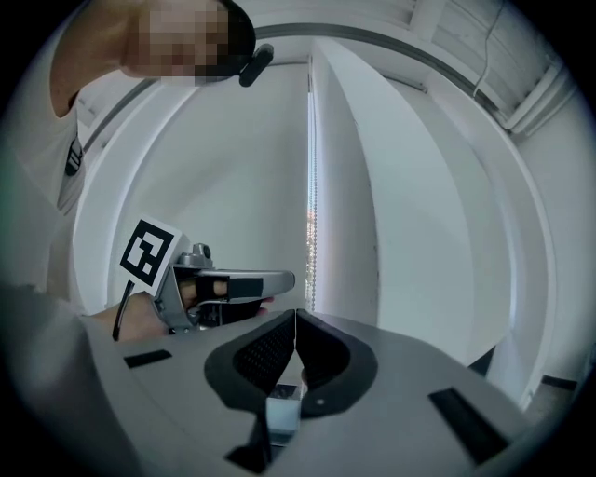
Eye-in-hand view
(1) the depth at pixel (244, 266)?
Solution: 25.5 cm
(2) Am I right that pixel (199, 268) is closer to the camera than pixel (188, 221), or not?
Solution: yes
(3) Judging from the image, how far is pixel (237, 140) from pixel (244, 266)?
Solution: 35.5 cm
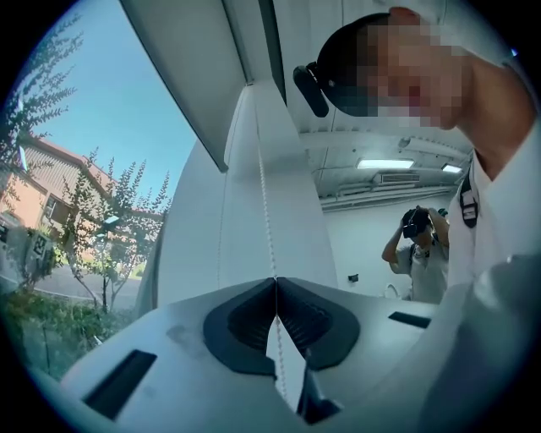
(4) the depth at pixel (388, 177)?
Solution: 195.5 cm
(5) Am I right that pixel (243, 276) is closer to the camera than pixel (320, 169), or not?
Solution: yes
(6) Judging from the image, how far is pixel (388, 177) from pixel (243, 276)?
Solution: 308.1 cm
